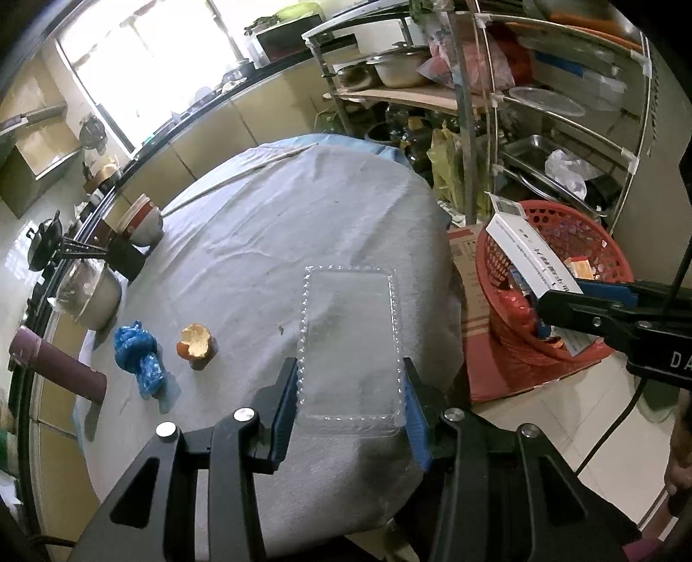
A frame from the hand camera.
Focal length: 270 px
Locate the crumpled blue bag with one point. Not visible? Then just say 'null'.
(139, 355)
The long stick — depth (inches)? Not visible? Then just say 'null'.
20.8 inches
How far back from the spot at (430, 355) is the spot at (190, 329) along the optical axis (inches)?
2.5 inches
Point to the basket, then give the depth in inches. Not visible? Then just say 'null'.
(562, 225), 11.5 inches
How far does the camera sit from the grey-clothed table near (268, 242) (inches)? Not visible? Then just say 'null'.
13.5 inches
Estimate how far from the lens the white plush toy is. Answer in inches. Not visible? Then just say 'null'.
null
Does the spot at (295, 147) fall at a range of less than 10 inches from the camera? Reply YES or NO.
NO
